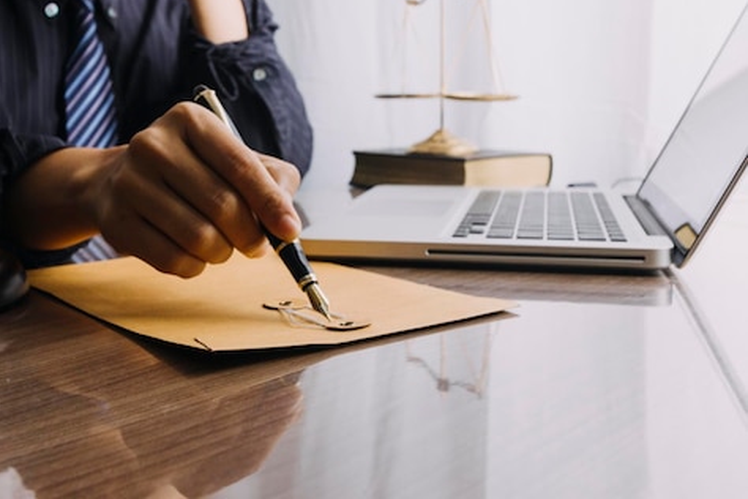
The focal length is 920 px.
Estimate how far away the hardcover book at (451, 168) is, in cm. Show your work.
Edge pixels: (353, 168), (553, 167)
Real size ≈ 26.1 cm
Size in pixels = √((553 − 353)² + (168 − 167)²) = 200 px
Depth = focal length × real size / size in pixels = 920 × 26.1 / 200 = 120.1 cm
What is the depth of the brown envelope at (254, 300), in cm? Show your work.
Edge pixels: (82, 313), (515, 303)
Real size ≈ 27.4 cm
Size in pixels = √((515 − 82)² + (313 − 303)²) = 433 px
Depth = focal length × real size / size in pixels = 920 × 27.4 / 433 = 58.2 cm
